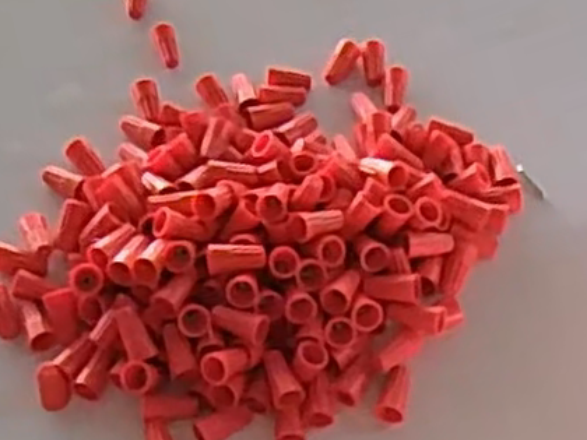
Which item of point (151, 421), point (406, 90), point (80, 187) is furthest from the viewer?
point (406, 90)

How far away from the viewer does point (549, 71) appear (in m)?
0.497

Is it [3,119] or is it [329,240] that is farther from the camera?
[3,119]

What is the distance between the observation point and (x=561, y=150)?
467 mm

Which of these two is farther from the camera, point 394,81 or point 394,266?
point 394,81

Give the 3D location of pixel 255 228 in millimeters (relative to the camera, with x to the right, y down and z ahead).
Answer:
(-16, 3, 405)

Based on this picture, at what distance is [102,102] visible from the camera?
1.587 feet

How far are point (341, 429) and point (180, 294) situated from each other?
0.080 m

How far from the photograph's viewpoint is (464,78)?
49.3 cm

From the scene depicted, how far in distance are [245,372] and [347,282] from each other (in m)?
0.054

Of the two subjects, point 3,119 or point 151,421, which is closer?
point 151,421

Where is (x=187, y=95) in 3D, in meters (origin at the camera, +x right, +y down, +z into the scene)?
(-0.052, -0.061, 0.491)

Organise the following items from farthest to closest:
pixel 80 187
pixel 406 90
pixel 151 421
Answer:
pixel 406 90
pixel 80 187
pixel 151 421

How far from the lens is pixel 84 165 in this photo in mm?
456

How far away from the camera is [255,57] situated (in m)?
0.502

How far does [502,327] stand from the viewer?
1.359 feet

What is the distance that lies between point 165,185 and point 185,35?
11.4cm

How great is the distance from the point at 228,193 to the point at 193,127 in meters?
0.054

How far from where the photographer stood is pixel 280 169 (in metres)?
0.431

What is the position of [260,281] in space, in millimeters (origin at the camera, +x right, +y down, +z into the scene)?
(-13, 24, 394)

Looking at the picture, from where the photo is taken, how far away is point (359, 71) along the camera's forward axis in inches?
19.32

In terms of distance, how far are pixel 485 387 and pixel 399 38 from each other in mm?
193

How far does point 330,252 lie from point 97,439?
116 millimetres
